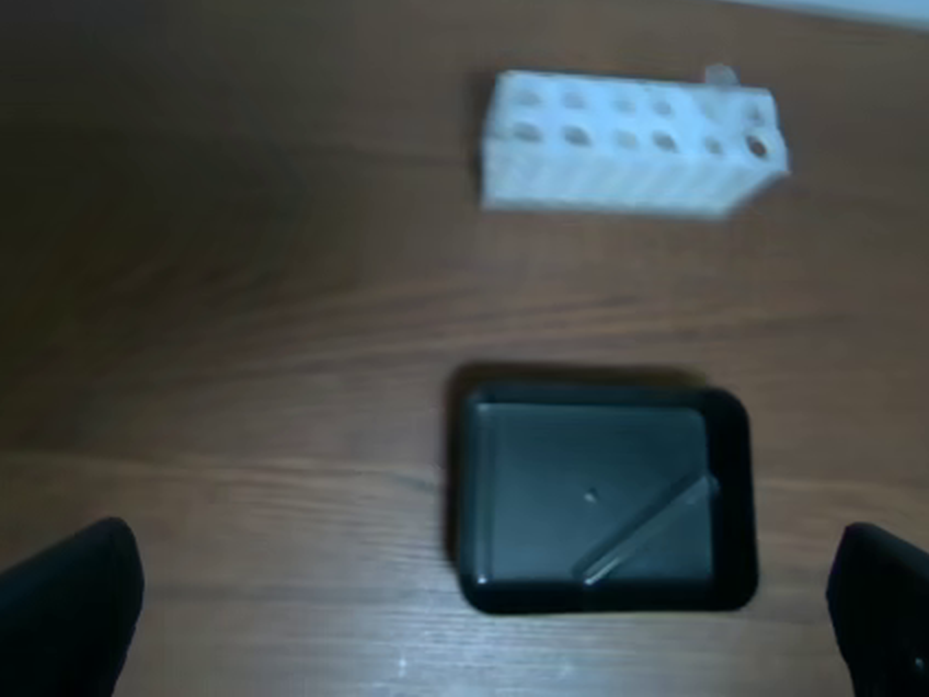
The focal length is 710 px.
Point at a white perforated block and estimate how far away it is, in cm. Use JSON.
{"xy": [614, 145], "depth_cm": 43.9}
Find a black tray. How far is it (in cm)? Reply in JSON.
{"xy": [605, 474], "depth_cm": 46.8}
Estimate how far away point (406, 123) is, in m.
0.510
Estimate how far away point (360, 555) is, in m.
0.434
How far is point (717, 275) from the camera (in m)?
0.522
